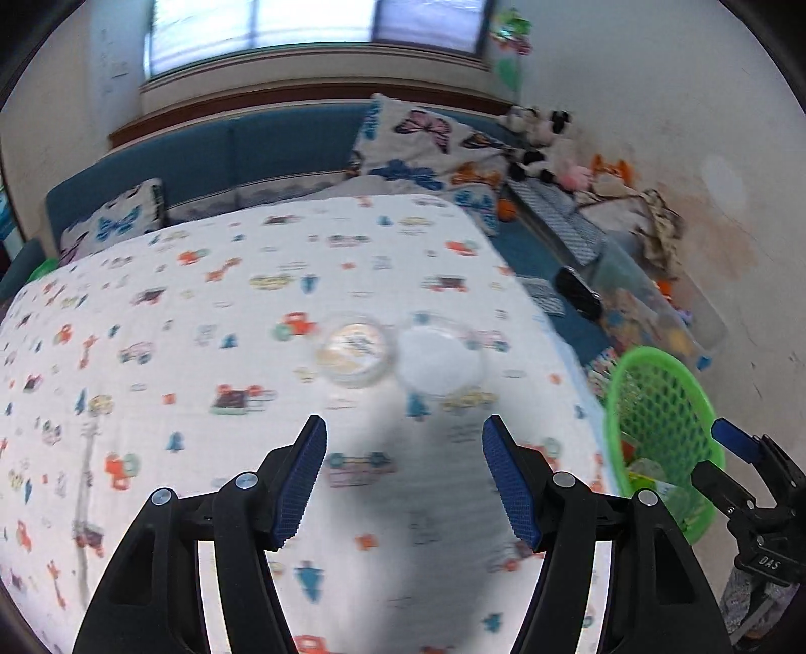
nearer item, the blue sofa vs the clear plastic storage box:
the clear plastic storage box
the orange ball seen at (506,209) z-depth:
1078 mm
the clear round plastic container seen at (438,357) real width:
84 mm
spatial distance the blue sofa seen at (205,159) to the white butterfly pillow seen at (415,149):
776 mm
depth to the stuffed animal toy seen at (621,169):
775 mm
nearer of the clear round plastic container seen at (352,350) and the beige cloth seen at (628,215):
the clear round plastic container
